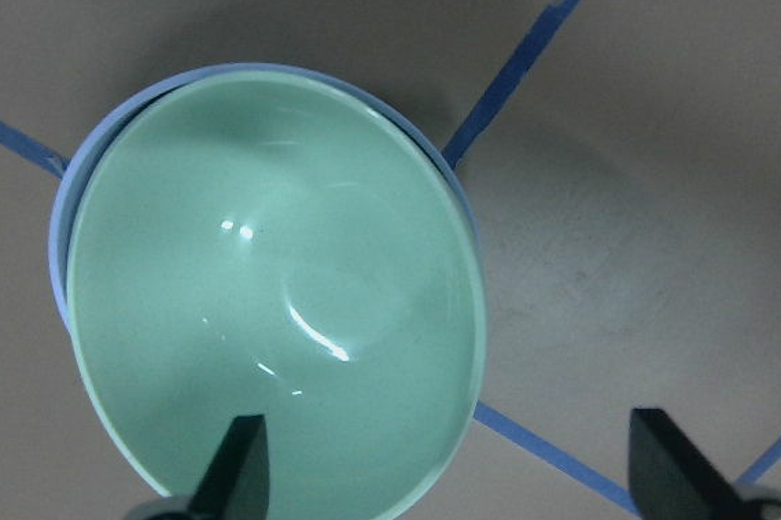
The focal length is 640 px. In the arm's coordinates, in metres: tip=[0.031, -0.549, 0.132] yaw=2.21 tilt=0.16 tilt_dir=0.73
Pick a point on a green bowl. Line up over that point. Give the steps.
Green bowl: at (273, 261)
Going straight down, the gripper lands at: (423, 280)
Error right in the image ~ -0.066 m
Error up in the image ~ -0.002 m
Image right, in the arm's axes = (cos(yaw), sin(yaw)) = (cos(2.21), sin(2.21)) = (-0.597, 0.803)
Image up, in the arm's axes = (-sin(yaw), cos(yaw)) = (-0.803, -0.597)
Move = error right * image right + error up * image up = -0.066 * (-0.597, 0.803) + (-0.002) * (-0.803, -0.597) = (0.041, -0.052) m
Target = tip + move = (0.031, -0.549) + (0.041, -0.052) = (0.072, -0.601) m
Distance to move = sqrt(0.041**2 + (-0.052)**2) = 0.066 m
Lined up before the move (within 0.02 m)? 0.066 >= 0.02, so no
